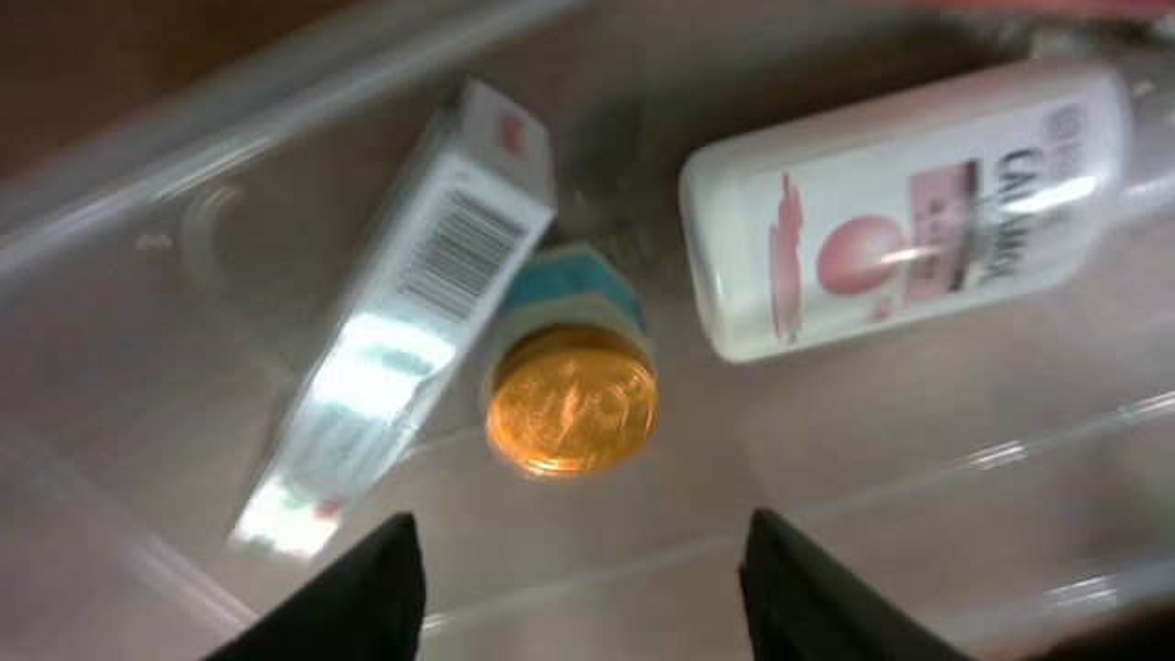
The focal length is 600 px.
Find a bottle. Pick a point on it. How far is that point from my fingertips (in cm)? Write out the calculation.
Where the fingertips would meet: at (583, 543), depth: about 9.5 cm
Bottle: at (904, 210), depth: about 13.5 cm
Forward = object depth - fingertip depth = 13.5 - 9.5 = 4.0 cm
Right of the fingertips: about 7.3 cm
Down from the fingertips: about -6.1 cm
Total distance = sqrt(forward^2 + right^2 + down^2) = sqrt(4.0^2 + 7.3^2 + (-6.1)^2) = 10.3 cm
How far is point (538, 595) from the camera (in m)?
0.263
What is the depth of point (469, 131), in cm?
10.9
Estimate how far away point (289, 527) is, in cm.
15.0
